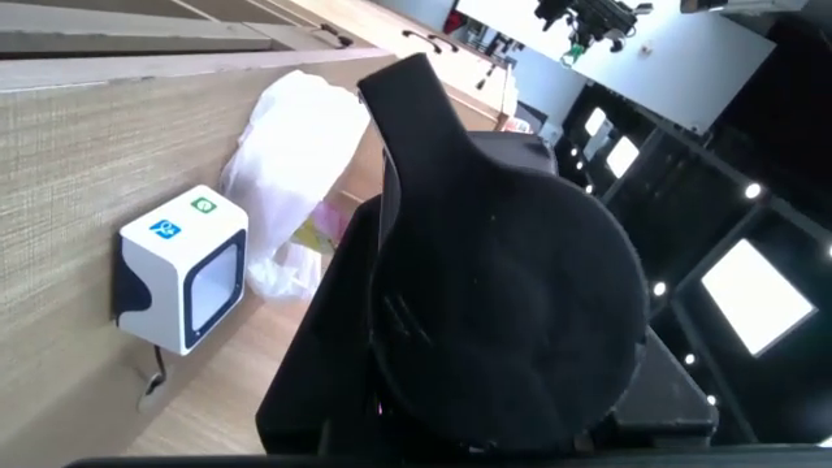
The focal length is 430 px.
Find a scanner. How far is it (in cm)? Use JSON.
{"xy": [182, 272], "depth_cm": 32.4}
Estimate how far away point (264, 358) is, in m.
0.723
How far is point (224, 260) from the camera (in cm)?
38.3
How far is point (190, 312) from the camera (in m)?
0.357
